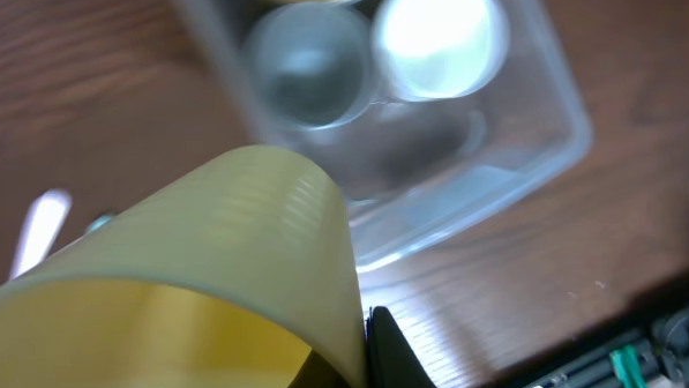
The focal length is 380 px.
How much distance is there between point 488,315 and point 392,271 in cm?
10.2

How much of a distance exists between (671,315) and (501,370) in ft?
0.55

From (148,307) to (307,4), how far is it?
235mm

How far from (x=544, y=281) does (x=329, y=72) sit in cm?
27.3

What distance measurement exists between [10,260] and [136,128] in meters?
0.15

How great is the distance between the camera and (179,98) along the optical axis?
30.9 cm

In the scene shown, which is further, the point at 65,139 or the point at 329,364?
the point at 65,139

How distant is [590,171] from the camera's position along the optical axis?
13.39 inches

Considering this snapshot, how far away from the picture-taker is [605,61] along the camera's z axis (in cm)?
33.1

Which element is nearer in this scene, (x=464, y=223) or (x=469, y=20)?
(x=469, y=20)

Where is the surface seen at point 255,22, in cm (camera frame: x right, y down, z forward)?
(-7.2, -14.0, 30.6)

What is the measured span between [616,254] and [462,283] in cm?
15.5

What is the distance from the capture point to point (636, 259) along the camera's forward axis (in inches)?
13.85

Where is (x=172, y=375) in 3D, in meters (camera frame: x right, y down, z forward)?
(-0.050, 0.053, 0.109)

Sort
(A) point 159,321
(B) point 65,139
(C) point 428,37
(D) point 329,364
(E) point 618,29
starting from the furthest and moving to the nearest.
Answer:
(E) point 618,29 → (B) point 65,139 → (C) point 428,37 → (A) point 159,321 → (D) point 329,364

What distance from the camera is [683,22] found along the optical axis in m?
0.33

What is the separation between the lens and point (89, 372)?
96mm

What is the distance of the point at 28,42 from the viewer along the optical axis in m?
0.30

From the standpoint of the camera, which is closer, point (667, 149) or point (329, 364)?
point (329, 364)

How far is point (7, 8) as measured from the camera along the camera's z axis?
293 mm

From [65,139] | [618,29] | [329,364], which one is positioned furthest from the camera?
[618,29]

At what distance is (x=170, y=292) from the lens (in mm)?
123

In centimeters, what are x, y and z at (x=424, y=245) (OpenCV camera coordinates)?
(7.2, 4.6, 33.5)
